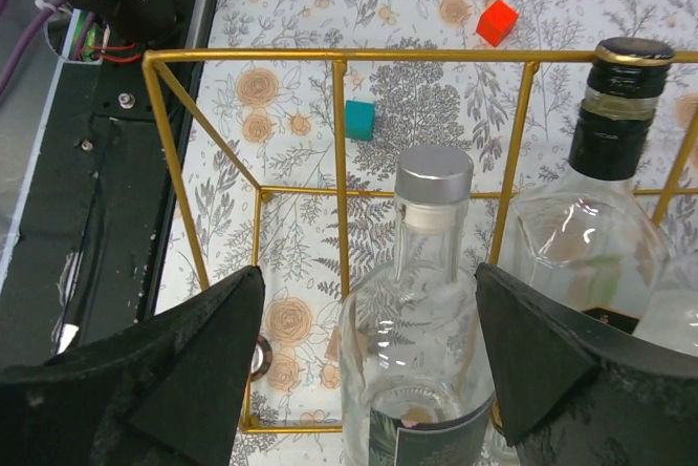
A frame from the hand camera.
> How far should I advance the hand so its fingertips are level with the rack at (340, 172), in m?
0.081 m.
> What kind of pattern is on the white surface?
It has a botanical pattern of flowers, leaves and stems.
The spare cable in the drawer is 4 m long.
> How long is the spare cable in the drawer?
The spare cable in the drawer is 4 m long.
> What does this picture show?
Dark gripper fingers reach toward clear glass bottles in a gold wire rack, on a floral-patterned surface with small colored blocks nearby.
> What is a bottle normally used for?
A bottle is normally used for storing and pouring liquids.
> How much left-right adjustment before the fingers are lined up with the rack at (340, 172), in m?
Left by 0.015 m.
